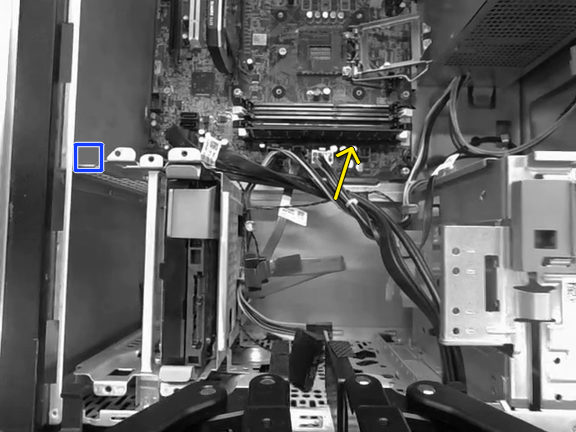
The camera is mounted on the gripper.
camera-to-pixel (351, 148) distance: 31.8 centimeters
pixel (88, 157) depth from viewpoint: 22.1 centimeters
